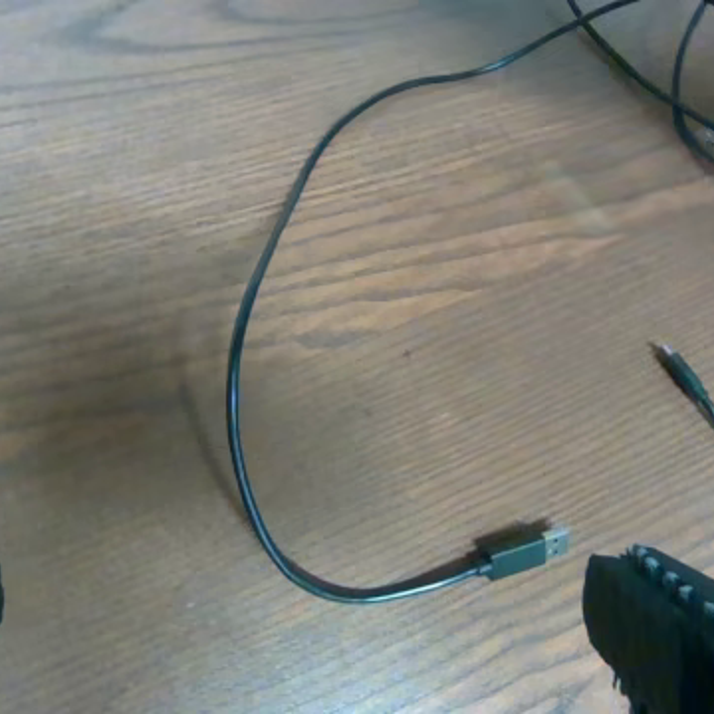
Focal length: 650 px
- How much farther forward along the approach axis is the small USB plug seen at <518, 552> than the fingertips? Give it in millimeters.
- 148 millimeters from the fingertips.
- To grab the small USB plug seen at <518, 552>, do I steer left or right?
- Going by the photo, right.
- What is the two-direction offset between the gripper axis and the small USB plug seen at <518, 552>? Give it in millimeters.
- You'd move 99 millimeters right and 131 millimeters down.
